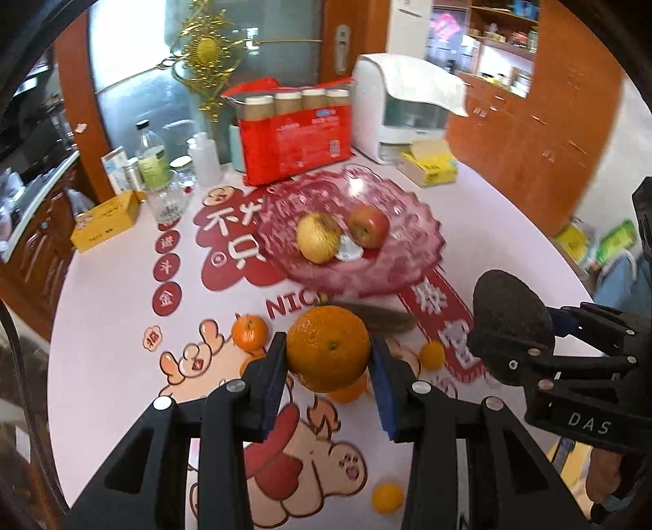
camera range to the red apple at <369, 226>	35.2 cm.
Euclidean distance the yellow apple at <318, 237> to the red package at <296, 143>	27.7 cm.
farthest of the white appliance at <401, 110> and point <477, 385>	The white appliance at <401, 110>.
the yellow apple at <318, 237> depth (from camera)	32.7 cm.
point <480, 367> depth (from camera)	27.8 cm.
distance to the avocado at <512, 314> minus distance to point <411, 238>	-25.5 cm.
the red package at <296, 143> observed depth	47.4 cm.
